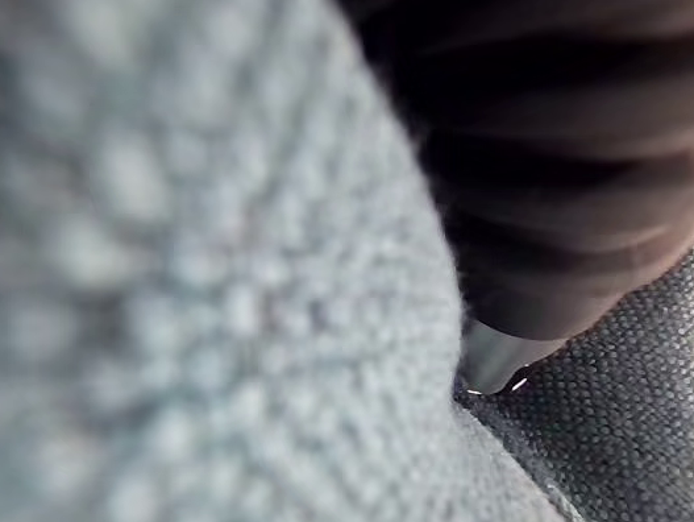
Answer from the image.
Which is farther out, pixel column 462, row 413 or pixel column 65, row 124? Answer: Pixel column 462, row 413, by depth.
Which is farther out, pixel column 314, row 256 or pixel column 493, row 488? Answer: Pixel column 493, row 488, by depth.
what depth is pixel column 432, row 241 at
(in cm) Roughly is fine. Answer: 7 cm, roughly.
